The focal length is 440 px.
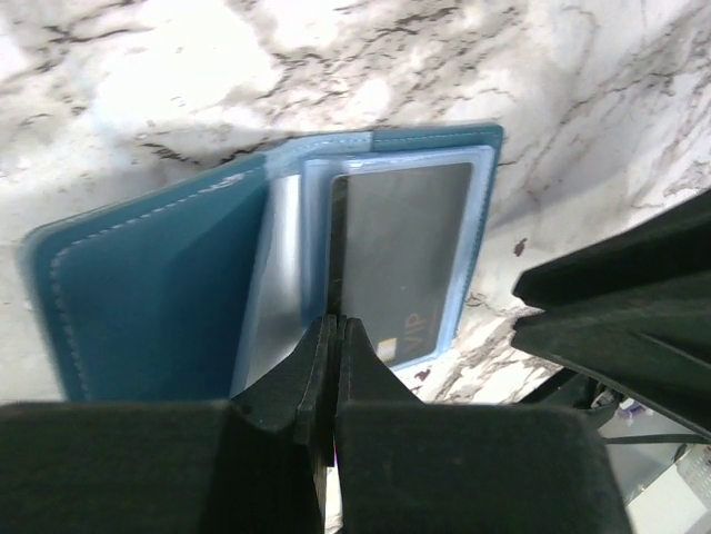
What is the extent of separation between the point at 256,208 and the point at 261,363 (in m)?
0.05

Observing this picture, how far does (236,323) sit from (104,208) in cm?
5.0

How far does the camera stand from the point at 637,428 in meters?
0.48

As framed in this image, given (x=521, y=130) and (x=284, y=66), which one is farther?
(x=521, y=130)

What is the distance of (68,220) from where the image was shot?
0.09 metres

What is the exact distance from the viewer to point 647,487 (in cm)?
78.7

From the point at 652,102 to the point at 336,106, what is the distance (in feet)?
0.56

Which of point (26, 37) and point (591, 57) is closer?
point (26, 37)

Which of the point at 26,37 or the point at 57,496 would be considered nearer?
the point at 57,496

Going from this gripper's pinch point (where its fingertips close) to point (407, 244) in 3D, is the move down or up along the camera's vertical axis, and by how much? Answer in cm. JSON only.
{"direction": "up", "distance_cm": 2.9}

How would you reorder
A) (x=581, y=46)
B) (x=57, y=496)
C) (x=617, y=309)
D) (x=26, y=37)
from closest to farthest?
1. (x=57, y=496)
2. (x=26, y=37)
3. (x=617, y=309)
4. (x=581, y=46)

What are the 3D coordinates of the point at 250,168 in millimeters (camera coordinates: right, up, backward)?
(-28, 27, -114)

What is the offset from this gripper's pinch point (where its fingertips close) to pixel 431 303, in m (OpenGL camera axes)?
(0.036, 0.006, -0.028)

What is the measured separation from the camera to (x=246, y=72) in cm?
11.0

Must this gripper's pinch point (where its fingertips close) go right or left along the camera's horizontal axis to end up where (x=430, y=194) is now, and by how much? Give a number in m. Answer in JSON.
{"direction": "right", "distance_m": 0.031}

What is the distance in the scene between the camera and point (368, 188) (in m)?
0.14

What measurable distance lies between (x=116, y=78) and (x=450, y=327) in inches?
5.93

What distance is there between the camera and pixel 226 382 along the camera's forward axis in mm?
141

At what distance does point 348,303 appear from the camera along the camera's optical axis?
0.15 m

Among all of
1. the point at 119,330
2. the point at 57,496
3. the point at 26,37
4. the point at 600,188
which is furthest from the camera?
the point at 600,188

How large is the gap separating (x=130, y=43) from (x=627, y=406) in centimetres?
50.2

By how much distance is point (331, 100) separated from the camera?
0.12 meters

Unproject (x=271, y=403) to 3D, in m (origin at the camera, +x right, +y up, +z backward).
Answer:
(-0.015, -0.023, -0.076)

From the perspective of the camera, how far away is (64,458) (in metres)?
0.03

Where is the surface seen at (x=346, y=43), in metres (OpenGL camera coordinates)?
(-0.004, 0.063, -0.119)

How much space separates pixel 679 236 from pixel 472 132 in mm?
77

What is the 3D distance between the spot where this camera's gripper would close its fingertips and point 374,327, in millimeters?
21
